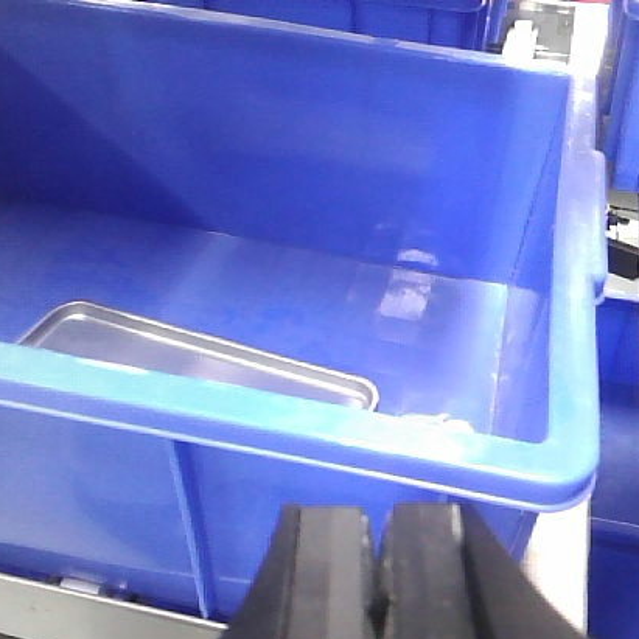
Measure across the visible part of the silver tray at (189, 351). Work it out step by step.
True size ≈ 23.6 cm
Endpoints: (42, 320), (377, 391)
Size in the image = √((377 - 42)² + (391 - 320)²) = 342 px
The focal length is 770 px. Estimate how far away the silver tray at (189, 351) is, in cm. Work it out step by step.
Depth = focal length · true size / size in the image = 770 · 23.6 / 342 = 53.1 cm
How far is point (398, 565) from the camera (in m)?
0.099
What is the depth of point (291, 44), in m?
0.513
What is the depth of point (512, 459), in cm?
25.2
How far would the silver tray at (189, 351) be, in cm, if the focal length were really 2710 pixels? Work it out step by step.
Depth = focal length · true size / size in the image = 2710 · 23.6 / 342 = 187.0 cm
